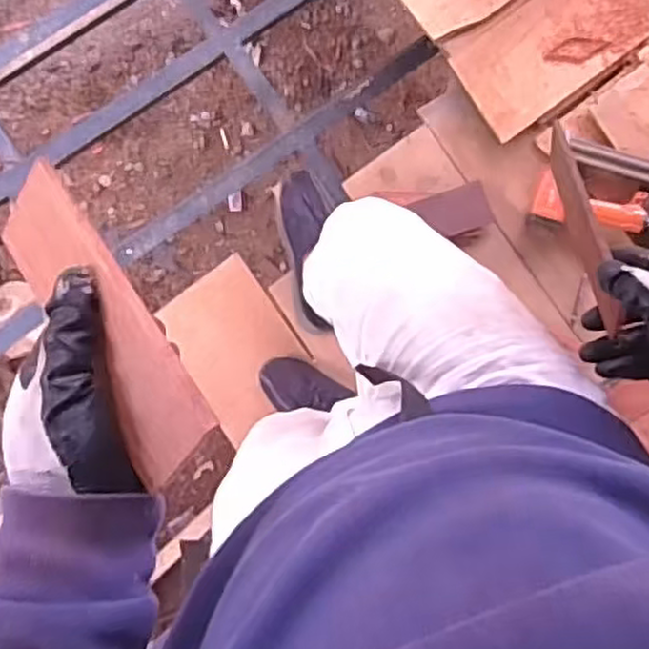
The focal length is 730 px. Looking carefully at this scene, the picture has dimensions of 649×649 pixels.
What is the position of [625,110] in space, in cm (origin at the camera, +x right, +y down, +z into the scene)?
(53.4, -38.2, 121.4)

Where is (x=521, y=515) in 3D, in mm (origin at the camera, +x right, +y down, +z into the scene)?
(80, 73, 308)

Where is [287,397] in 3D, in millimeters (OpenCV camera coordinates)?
(-58, 109, 1253)

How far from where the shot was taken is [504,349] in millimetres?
550

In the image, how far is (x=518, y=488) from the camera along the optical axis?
32.3 centimetres

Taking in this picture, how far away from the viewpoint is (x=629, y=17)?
1210mm

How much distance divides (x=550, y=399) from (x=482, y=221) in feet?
2.524

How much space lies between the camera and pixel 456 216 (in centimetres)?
125.5

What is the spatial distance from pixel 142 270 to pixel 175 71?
579 millimetres

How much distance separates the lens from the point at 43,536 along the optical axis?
14.45 inches

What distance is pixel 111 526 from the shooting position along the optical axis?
1.250 feet

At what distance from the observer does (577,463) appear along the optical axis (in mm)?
340

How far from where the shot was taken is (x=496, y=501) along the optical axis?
1.040 ft

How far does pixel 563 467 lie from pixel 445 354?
0.237 m

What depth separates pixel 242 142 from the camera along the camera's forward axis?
1921 millimetres
